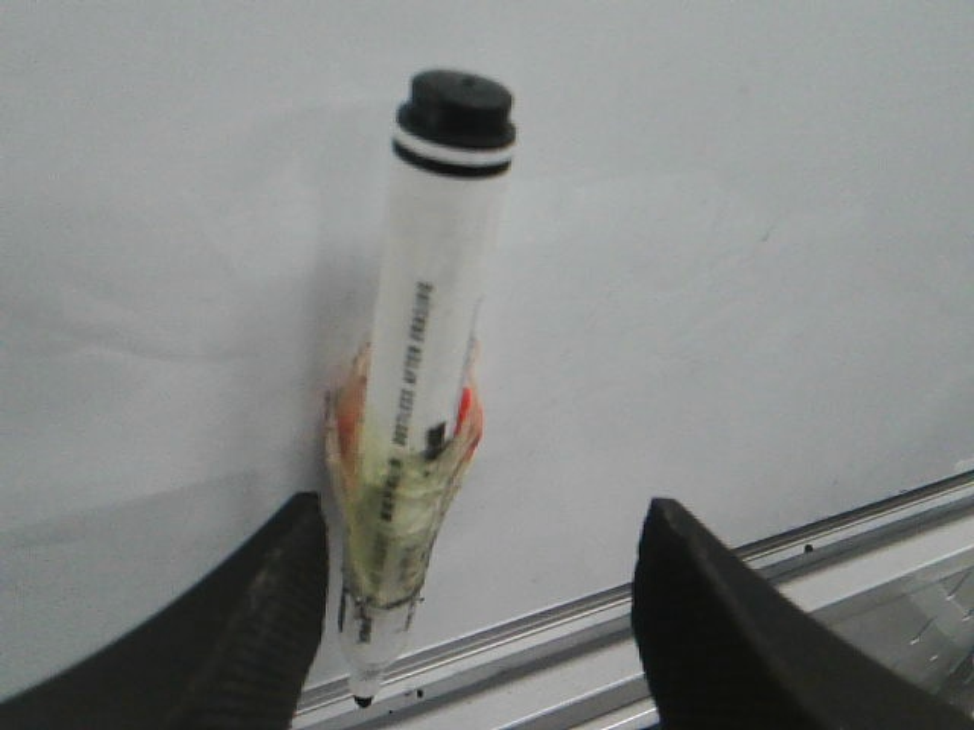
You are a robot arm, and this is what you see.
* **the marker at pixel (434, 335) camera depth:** 0.11 m
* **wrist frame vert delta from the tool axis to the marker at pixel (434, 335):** 0.03 m up
